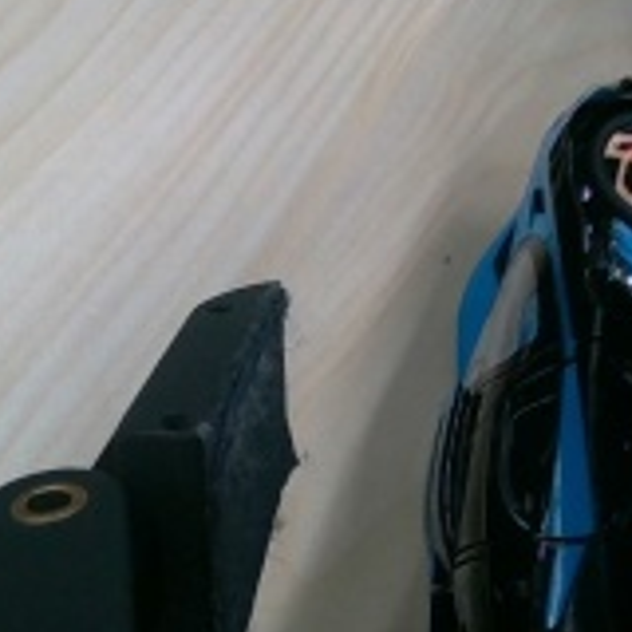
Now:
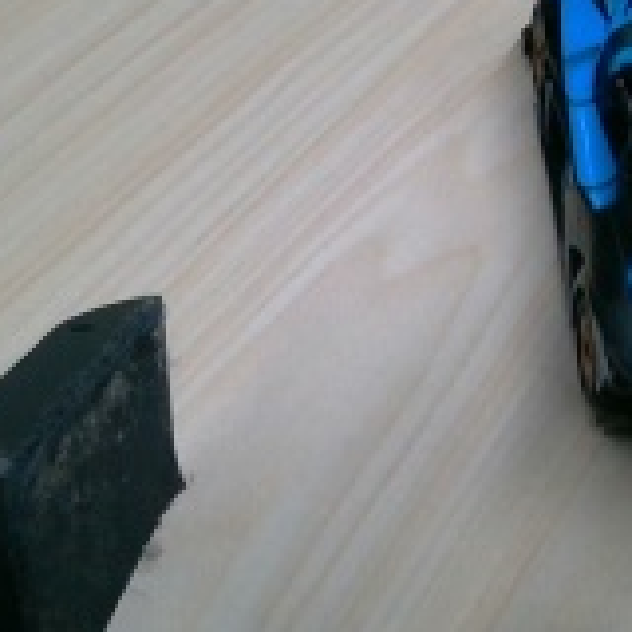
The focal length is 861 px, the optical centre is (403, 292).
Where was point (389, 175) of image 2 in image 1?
hidden
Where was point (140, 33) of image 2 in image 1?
out of view
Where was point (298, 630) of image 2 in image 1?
out of view
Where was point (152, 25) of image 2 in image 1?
out of view
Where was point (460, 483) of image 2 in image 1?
out of view
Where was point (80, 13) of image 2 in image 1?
out of view
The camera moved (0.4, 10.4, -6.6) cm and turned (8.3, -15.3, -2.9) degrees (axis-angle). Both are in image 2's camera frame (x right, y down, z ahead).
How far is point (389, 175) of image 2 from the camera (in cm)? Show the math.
Same point in image 1: hidden, so can't triangulate
Estimated depth ≈ 21.8 cm
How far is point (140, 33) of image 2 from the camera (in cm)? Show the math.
Same point in image 1: out of view, so can't triangulate
Estimated depth ≈ 25.8 cm
